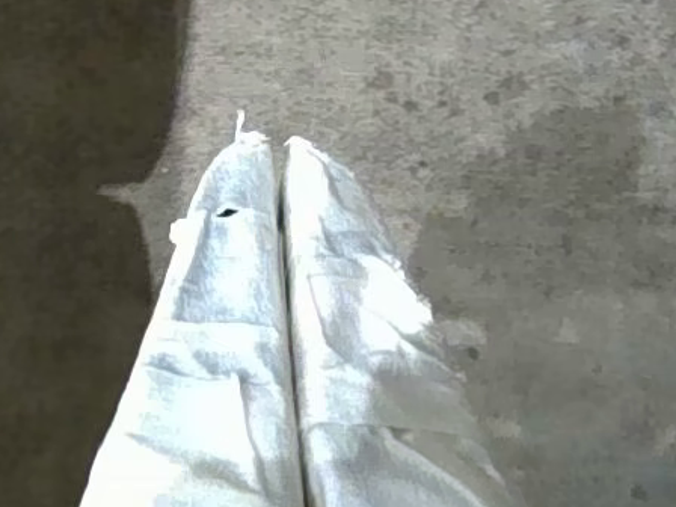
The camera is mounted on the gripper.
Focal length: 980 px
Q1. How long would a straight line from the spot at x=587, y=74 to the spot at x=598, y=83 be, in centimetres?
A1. Approximately 0.8 cm.

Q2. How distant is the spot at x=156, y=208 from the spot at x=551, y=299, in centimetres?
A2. Approximately 23.4 cm.

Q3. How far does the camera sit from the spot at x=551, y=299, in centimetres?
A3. Approximately 59.2 cm.

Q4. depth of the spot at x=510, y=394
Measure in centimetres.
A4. Approximately 59.2 cm.

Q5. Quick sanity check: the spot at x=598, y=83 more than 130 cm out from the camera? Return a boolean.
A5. False

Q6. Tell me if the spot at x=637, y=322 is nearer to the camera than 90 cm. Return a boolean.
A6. True

